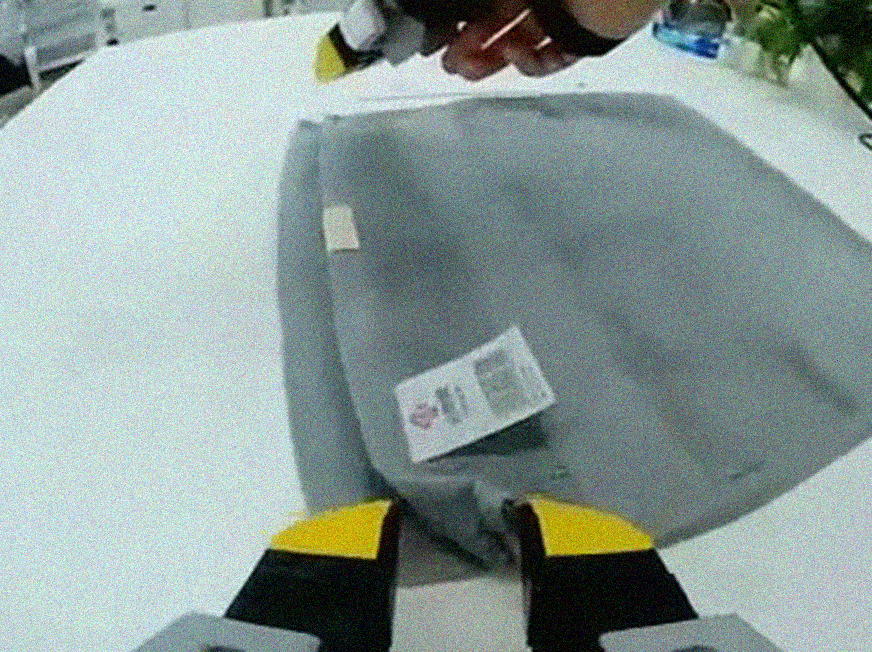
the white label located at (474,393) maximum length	49 mm
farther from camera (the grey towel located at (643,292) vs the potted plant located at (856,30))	the potted plant
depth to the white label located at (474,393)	167 mm
